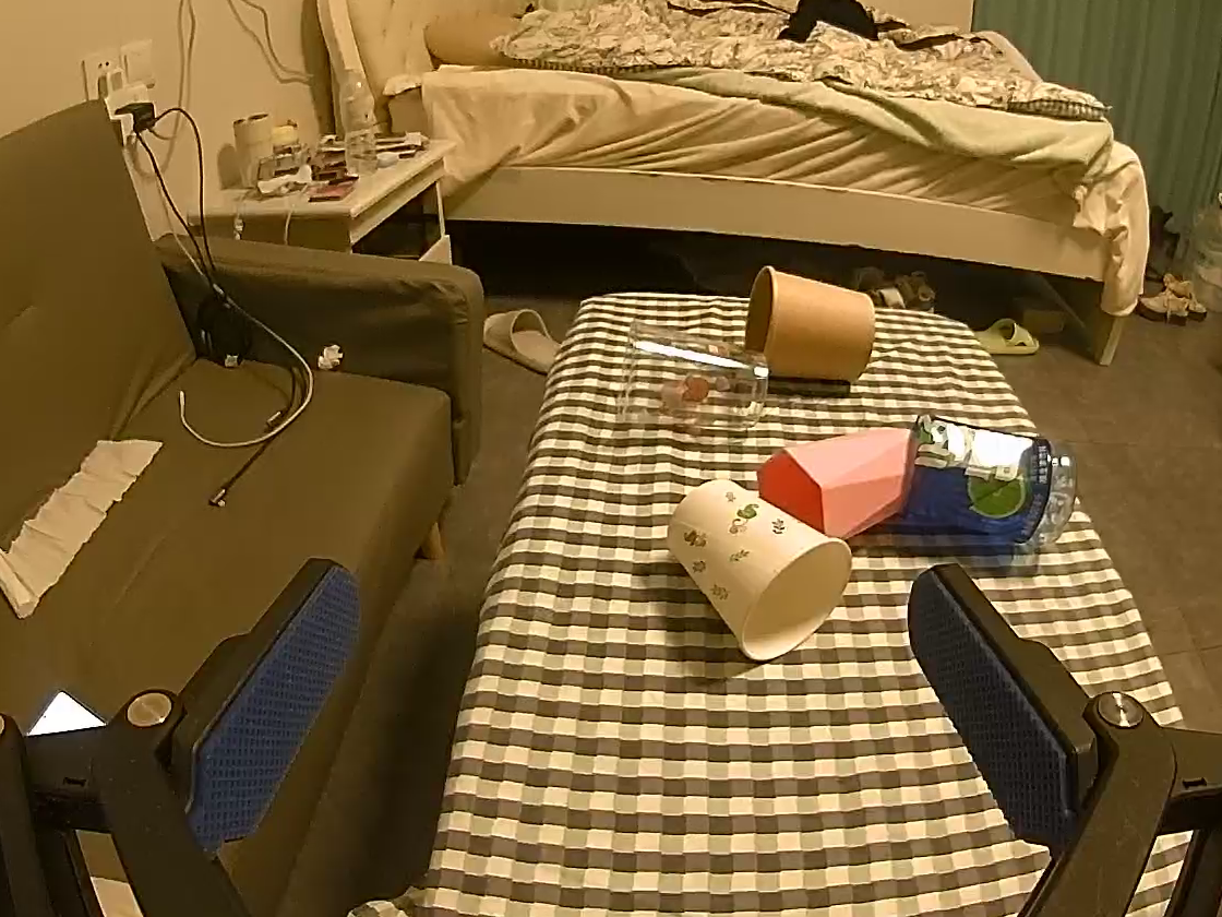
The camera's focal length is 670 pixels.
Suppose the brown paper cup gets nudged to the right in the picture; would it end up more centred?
no
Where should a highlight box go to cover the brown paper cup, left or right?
right
